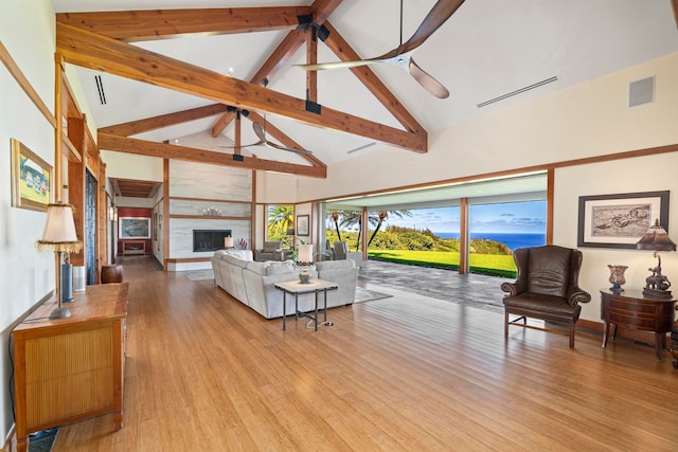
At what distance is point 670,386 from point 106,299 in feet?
16.3

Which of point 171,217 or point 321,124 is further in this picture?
point 171,217

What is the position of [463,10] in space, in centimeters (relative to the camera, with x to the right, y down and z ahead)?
(158, -274, 383)

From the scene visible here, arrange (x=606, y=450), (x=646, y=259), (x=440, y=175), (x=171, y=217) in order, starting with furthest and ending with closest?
(x=171, y=217)
(x=440, y=175)
(x=646, y=259)
(x=606, y=450)

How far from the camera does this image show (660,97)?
137 inches

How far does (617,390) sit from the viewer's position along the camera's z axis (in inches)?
102

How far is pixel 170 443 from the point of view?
194 centimetres

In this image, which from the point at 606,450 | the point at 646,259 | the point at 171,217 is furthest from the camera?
the point at 171,217

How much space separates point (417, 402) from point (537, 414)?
2.86 feet

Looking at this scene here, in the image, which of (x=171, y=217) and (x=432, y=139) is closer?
(x=432, y=139)

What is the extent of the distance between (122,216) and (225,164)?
864cm

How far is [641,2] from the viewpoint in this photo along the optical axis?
3125mm

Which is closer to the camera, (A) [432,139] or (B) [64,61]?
(B) [64,61]

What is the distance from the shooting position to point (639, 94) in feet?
11.8

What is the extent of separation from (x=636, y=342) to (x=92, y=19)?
7.05 meters

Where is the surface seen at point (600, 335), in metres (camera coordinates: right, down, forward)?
(3.42, 1.43, 3.94)

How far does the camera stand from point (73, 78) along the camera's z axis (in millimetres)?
3809

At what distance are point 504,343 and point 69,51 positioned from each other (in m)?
5.59

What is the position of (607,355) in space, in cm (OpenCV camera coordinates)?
(296, 142, 332)

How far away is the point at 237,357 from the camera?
3.20 m

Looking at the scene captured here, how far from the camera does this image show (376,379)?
9.05 ft

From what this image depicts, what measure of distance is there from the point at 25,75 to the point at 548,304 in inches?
208

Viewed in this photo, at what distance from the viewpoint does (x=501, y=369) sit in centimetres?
296
